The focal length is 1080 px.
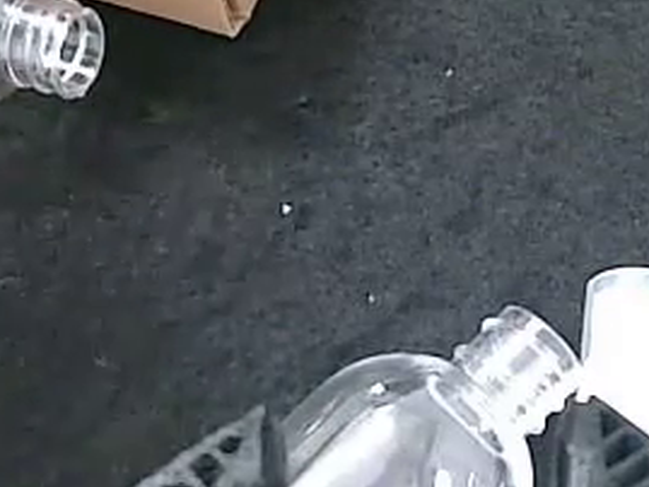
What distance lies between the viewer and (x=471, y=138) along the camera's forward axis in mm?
213

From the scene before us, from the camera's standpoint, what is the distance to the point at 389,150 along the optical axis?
21.5cm

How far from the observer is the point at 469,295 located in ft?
0.654

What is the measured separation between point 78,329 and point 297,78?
2.62 inches

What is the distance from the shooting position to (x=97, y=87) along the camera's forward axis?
0.232 m

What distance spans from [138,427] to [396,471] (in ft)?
0.205

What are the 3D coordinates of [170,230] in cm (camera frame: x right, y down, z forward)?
(-3.0, -0.2, 21.5)

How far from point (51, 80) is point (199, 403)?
0.066 m

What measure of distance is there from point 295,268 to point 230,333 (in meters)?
0.017

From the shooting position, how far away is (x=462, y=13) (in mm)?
226

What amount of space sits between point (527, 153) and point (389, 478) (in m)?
0.082

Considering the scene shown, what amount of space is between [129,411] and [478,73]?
0.311 feet

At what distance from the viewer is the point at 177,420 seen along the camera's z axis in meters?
0.198

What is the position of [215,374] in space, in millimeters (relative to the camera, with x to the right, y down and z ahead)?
(-20, 24, 201)

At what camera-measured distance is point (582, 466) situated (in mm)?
128

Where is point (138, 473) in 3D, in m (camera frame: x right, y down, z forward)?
(-0.033, 0.041, 0.194)

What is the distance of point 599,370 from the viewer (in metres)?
0.175

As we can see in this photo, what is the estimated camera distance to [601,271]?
196mm
